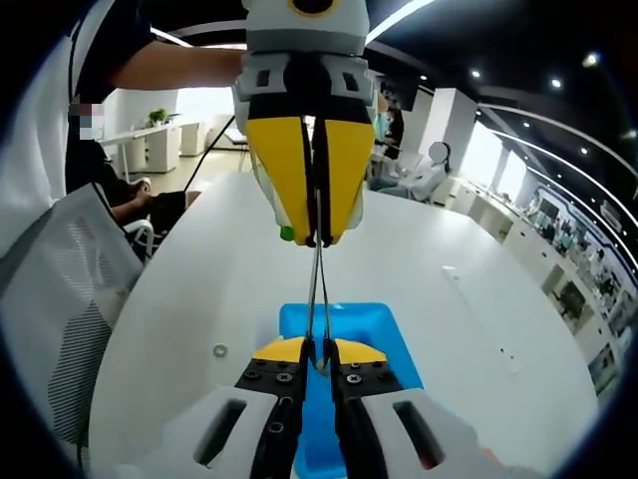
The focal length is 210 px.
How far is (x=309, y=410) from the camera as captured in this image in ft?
0.503

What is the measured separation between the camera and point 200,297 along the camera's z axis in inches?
9.25

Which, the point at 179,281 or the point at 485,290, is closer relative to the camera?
the point at 179,281

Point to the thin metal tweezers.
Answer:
(313,289)

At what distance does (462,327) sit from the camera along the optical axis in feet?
0.918

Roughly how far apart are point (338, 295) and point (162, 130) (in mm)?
3368

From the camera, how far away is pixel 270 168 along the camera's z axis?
0.075m

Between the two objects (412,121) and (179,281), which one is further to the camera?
(412,121)

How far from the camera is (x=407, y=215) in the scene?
2.162 feet

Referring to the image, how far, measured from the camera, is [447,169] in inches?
70.99

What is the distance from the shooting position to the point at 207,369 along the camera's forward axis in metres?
0.163

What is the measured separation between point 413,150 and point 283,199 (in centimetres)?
455.9

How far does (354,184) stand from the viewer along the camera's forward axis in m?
0.080

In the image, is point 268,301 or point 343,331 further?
point 268,301

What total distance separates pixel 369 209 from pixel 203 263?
482 millimetres

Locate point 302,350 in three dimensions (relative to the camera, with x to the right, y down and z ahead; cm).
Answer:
(-0.9, 5.0, 9.0)

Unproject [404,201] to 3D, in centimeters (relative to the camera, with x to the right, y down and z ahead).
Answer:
(33.4, -17.3, 79.3)

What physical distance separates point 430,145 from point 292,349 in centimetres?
444.0
